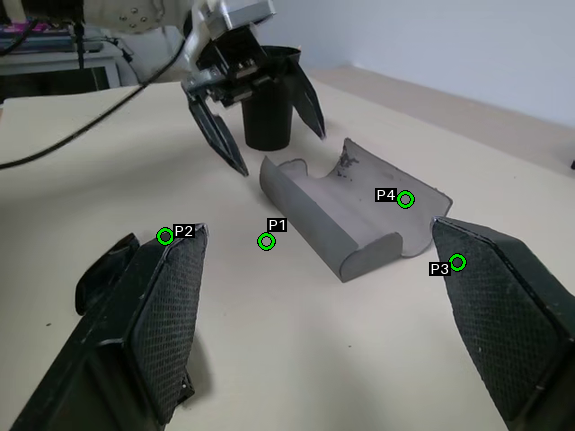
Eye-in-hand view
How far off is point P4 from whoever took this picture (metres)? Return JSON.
{"result_m": 0.330}
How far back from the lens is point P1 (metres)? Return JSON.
{"result_m": 0.293}
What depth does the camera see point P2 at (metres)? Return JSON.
{"result_m": 0.086}
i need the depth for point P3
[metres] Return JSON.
{"result_m": 0.086}
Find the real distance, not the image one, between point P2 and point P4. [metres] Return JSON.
{"result_m": 0.284}
